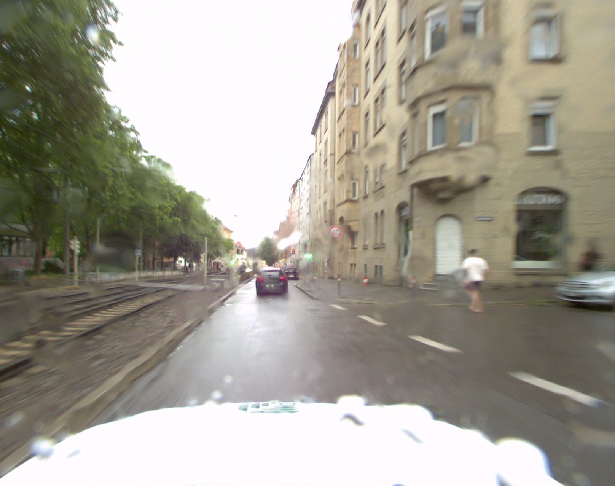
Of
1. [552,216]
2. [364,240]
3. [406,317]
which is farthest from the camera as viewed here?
[364,240]

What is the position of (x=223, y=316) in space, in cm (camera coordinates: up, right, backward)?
(-224, -264, -1099)

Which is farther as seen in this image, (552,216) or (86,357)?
(552,216)

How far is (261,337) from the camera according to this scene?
301 inches

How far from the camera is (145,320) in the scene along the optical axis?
10.2 meters

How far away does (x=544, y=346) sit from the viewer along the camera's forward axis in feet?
21.9

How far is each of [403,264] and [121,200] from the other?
28.5m

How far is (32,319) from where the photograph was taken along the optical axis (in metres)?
9.55

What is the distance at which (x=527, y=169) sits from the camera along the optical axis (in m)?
15.1

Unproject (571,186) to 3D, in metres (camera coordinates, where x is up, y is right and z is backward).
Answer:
(2.02, 9.64, -15.18)

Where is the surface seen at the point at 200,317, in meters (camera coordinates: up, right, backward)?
(-2.02, -2.95, -9.66)

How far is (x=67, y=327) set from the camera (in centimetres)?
907

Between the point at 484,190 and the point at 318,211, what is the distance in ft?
107

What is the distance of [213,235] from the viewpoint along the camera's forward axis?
73335 millimetres

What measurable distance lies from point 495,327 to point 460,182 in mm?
7501

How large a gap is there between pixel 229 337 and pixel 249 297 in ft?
34.5

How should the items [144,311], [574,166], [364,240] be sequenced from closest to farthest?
[144,311] < [574,166] < [364,240]

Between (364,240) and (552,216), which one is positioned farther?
(364,240)

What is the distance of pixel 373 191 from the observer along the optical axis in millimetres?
23021

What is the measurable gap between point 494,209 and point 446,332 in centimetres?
854

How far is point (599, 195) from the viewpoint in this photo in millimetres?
15239

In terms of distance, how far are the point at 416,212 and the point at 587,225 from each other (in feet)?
19.5
